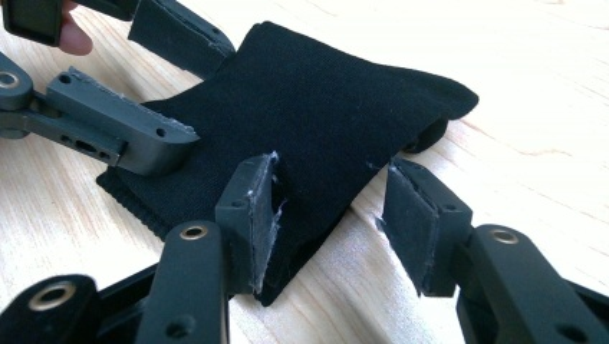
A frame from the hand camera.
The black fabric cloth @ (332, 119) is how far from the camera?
112 millimetres
